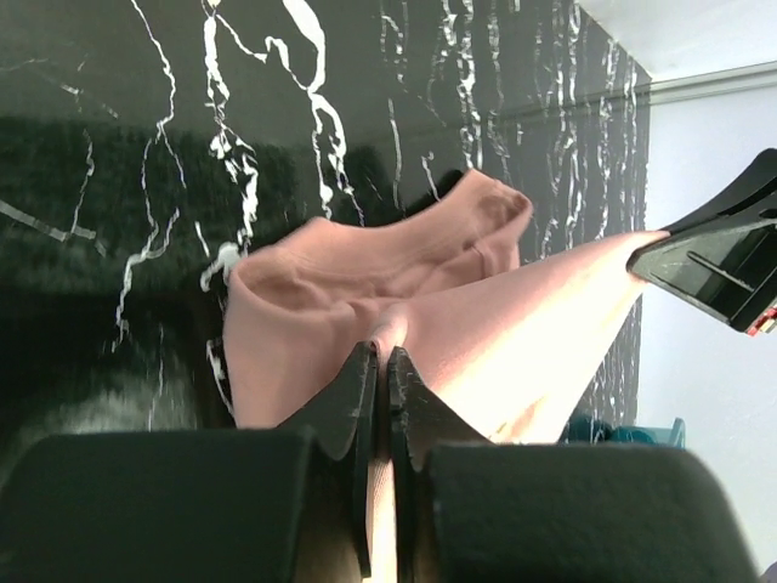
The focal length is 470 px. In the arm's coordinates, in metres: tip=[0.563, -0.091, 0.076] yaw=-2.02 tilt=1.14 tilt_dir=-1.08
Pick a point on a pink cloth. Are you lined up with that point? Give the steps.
Pink cloth: pixel (308, 296)
Where the gripper would land if lowered straight down: (260, 338)
Gap right in the picture: about 0.002 m
Gap up in the picture: about 0.018 m
Picture right, in the arm's axes = (cos(yaw), sin(yaw)) = (cos(-2.02), sin(-2.02)) = (-0.434, -0.901)
Picture up, in the arm's axes = (-sin(yaw), cos(yaw)) = (0.901, -0.434)
Move = gap right * picture right + gap up * picture up = 0.002 * (-0.434, -0.901) + 0.018 * (0.901, -0.434) = (0.015, -0.010) m
Goal = tip + move = (0.563, -0.091) + (0.015, -0.010) = (0.578, -0.101) m
Distance to move = sqrt(0.015^2 + (-0.010)^2) = 0.018 m
Lined up (within 0.02 m)? 0.018 < 0.02, so yes
